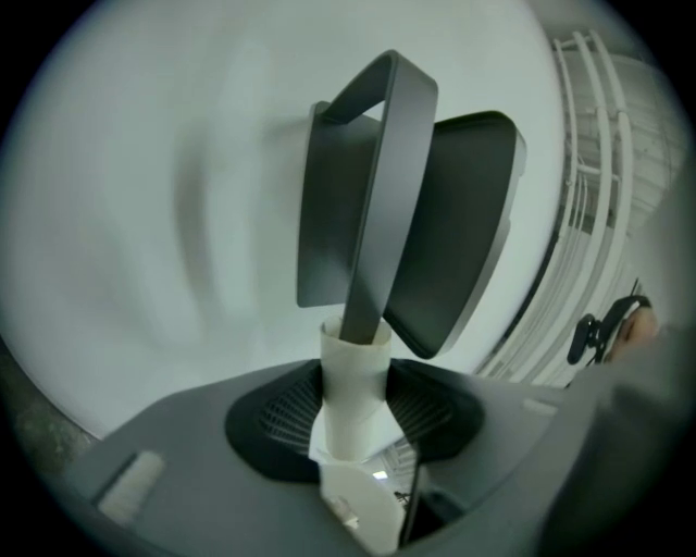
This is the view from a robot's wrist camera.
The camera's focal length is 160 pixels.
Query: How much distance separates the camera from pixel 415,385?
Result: Roughly 2.5 inches.
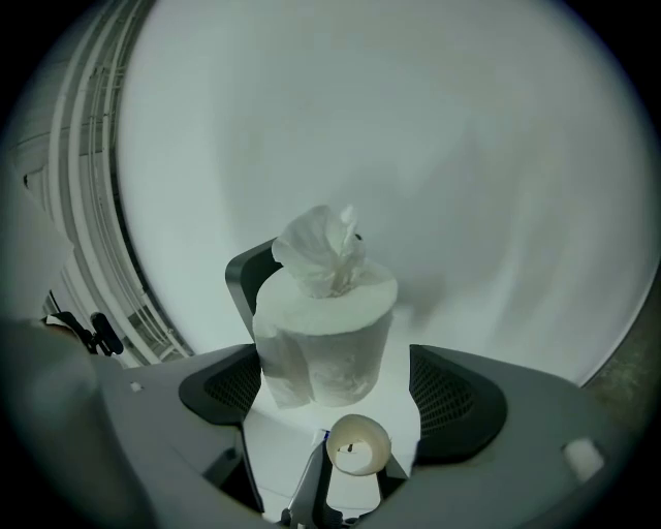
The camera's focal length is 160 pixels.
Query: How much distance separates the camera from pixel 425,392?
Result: Roughly 2.2 inches.
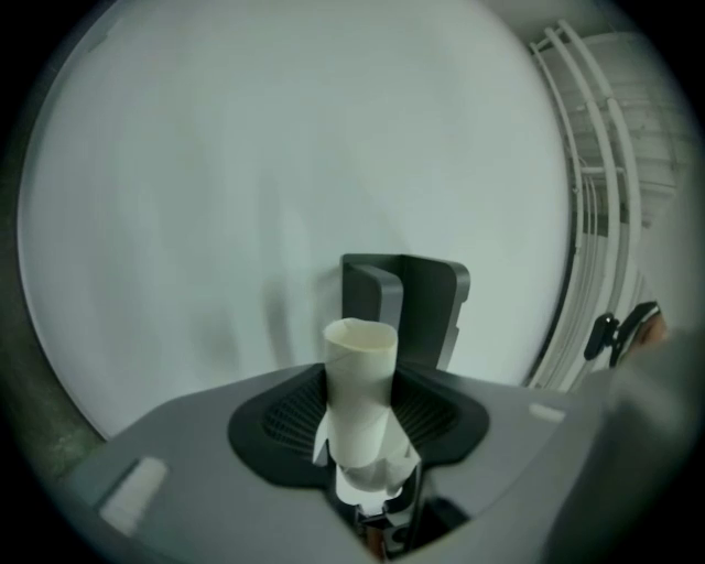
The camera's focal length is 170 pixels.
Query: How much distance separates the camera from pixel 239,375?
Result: Roughly 6.7 inches.
